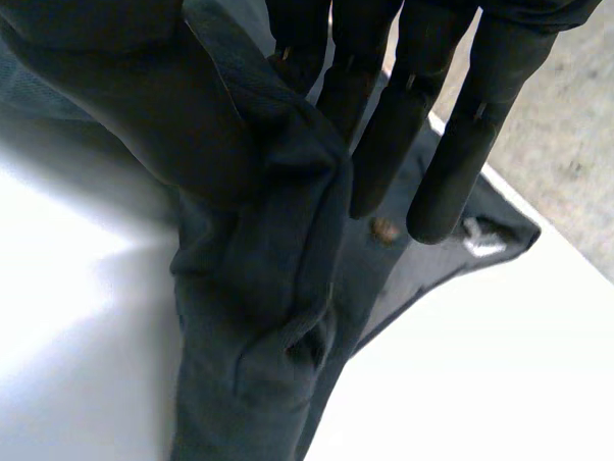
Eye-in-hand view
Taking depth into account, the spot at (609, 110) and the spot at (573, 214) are 14.0 centimetres apart.
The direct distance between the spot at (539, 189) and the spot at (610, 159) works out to 9.0 centimetres.
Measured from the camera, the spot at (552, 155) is 55.8 centimetres away.
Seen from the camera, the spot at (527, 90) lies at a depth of 56.3 centimetres.
